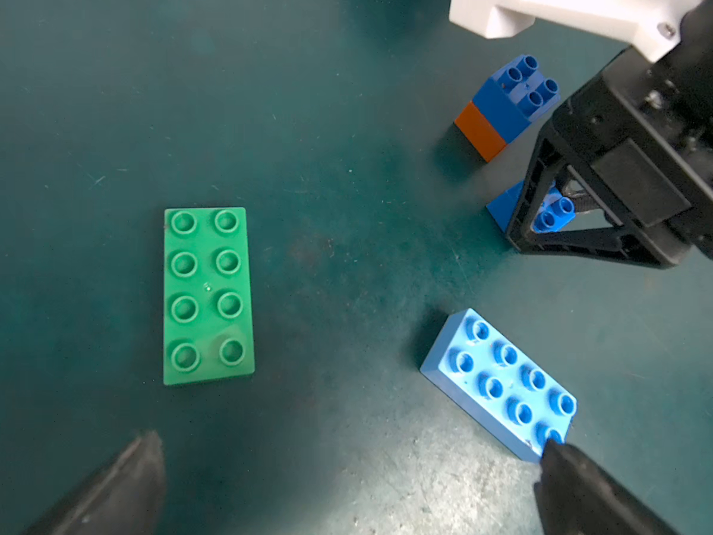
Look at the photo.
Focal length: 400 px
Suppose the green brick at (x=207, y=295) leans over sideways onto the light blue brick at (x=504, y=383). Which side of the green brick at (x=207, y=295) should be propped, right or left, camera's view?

Right.

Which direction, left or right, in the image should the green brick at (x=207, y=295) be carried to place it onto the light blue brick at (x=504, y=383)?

Right.

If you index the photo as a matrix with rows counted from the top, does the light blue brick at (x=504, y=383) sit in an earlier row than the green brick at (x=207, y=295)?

No.

